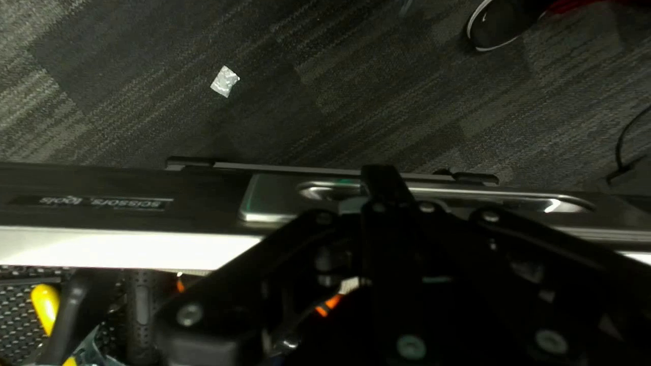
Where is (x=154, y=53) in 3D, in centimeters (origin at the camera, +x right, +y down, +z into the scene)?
(-40.8, -31.2, 88.9)

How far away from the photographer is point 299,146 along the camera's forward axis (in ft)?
3.171

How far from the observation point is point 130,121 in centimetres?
93.6

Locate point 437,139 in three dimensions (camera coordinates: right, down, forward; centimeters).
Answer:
(28.8, -11.6, 97.0)

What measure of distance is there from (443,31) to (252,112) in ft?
1.647

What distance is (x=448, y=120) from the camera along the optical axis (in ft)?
3.140

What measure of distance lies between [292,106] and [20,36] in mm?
650

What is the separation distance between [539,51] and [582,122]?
0.223 m

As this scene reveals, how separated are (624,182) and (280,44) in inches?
39.09

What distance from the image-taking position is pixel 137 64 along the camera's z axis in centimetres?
89.6

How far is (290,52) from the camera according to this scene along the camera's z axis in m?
0.897

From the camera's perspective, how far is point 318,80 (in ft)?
3.011

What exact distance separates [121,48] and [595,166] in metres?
1.243

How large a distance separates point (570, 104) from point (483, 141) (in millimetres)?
230

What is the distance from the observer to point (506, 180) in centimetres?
100.6

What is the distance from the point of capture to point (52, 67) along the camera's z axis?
35.16 inches

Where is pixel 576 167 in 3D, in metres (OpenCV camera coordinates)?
(0.670, -0.045, 1.001)

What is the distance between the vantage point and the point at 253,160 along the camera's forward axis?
3.199ft
